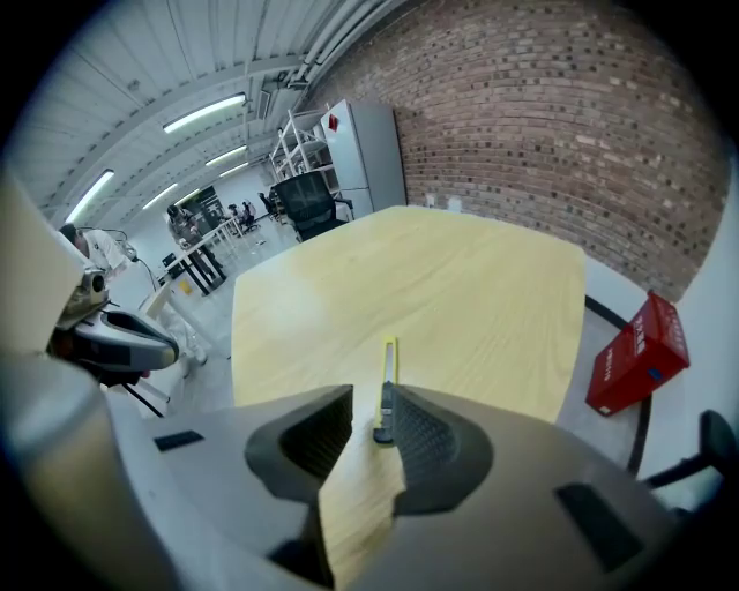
Estimate the distance from the camera to the yellow utility knife. Use centimeters. Write "skip" for anything that's not in the picture.
14.2 cm
At what distance from the camera does the pale wooden table at (462, 277) appear in centimeters? Write "skip" for anything that's not in the picture.
22.3 cm
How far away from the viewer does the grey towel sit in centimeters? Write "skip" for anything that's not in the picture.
skip
I wonder if the spot at pixel (320, 200) is further away from the camera than the spot at pixel (447, 233). True or false?
true
